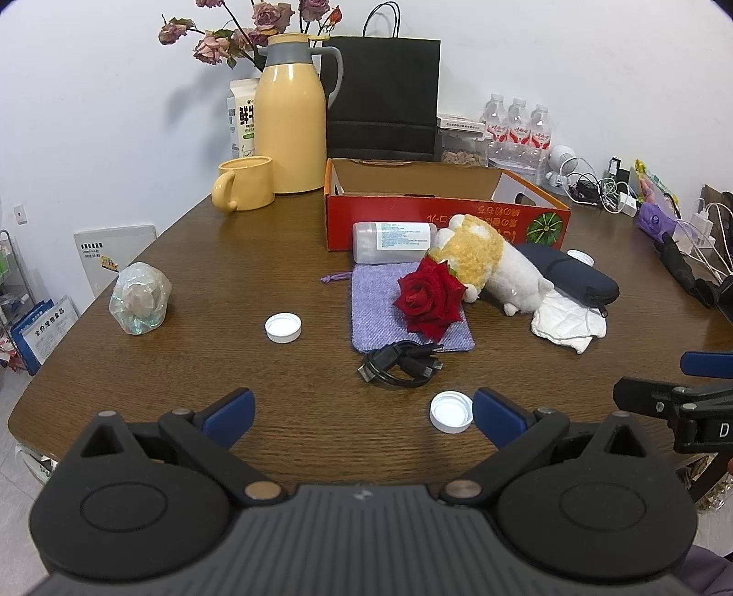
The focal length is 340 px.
Is point x=386, y=477 or is point x=614, y=492 the farther one from the camera? -> point x=386, y=477
How far into the scene is point x=330, y=203, counting from the camera? Use centimeters. Digits only. -> 36.7
Is point x=574, y=454 nearer to the point the photo was taken from than point x=184, y=315? (yes/no) -> Yes
